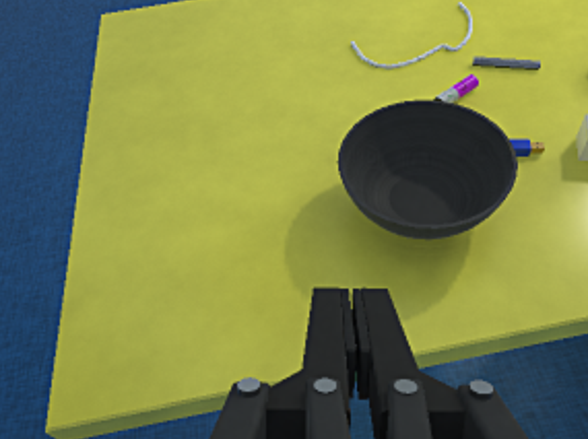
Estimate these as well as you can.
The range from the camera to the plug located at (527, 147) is 18.1 inches.
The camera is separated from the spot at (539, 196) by 17.2 inches.
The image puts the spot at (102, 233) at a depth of 18.6 inches.
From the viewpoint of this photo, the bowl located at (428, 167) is 18.3 inches away.
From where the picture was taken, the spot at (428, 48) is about 22.8 inches away.
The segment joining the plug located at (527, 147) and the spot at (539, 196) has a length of 2.0 inches.
